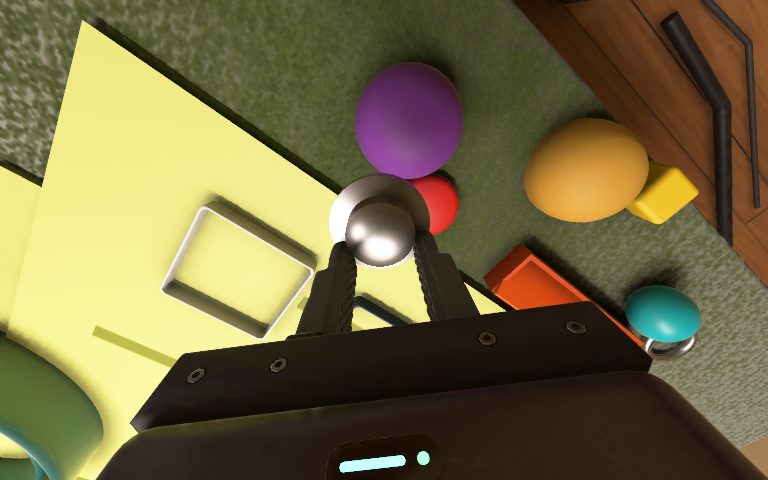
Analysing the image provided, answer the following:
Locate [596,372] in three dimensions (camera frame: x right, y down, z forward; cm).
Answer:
(4.3, 2.7, 5.8)

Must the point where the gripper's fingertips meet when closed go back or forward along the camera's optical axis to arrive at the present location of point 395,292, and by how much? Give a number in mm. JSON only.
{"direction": "forward", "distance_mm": 185}

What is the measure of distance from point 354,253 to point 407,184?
0.149 ft

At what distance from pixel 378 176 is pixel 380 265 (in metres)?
0.047

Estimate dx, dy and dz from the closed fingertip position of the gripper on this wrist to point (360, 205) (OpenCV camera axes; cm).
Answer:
(-1.2, -2.4, -2.0)

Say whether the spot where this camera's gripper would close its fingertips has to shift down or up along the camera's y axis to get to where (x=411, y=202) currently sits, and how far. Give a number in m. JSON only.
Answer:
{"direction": "up", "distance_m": 0.026}

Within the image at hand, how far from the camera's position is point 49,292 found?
0.344 metres

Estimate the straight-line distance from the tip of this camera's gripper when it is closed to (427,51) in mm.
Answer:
197

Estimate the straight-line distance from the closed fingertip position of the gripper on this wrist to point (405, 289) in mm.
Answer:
193

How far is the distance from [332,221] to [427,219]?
5.2 centimetres

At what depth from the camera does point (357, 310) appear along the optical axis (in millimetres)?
361

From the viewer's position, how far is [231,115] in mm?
272

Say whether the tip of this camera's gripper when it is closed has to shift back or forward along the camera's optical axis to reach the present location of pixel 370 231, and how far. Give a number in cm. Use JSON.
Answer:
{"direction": "back", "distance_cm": 2.2}

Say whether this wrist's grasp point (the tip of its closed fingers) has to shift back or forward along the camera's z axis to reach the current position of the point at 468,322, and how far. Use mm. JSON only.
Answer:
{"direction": "back", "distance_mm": 90}

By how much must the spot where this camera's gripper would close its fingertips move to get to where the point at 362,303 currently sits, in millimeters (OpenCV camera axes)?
(-25, 69, 176)

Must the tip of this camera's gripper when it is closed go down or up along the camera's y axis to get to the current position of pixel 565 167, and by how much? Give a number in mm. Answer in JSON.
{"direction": "up", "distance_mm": 70}

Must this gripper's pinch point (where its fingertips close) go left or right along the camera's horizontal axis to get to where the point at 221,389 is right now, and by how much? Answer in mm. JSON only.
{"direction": "left", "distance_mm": 37}

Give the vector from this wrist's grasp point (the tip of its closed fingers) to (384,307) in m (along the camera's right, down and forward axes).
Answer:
(0.001, 0.078, 0.195)

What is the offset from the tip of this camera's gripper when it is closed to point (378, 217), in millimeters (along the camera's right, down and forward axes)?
(-3, -17, -25)

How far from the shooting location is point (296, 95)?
0.871 feet
